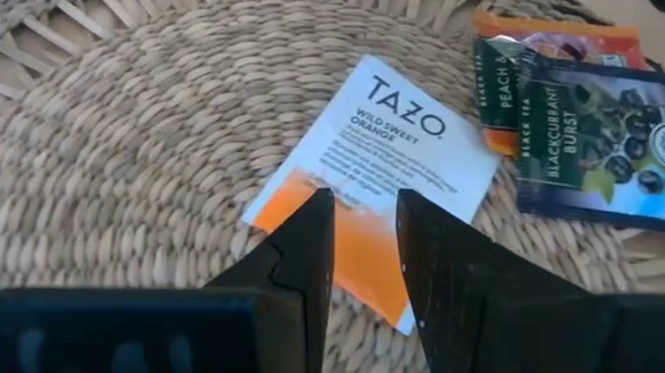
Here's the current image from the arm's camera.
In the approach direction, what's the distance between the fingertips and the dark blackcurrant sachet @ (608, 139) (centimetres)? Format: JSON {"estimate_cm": 4.6}
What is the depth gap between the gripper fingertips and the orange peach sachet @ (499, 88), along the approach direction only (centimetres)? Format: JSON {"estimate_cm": 6.3}
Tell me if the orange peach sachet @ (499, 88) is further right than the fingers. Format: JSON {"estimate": true}
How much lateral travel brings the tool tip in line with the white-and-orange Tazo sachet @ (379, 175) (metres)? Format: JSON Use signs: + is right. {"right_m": 0.010}
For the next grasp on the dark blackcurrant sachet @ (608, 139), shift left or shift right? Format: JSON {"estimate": "right"}
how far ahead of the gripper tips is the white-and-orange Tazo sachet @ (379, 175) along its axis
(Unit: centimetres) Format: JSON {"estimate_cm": 3.6}
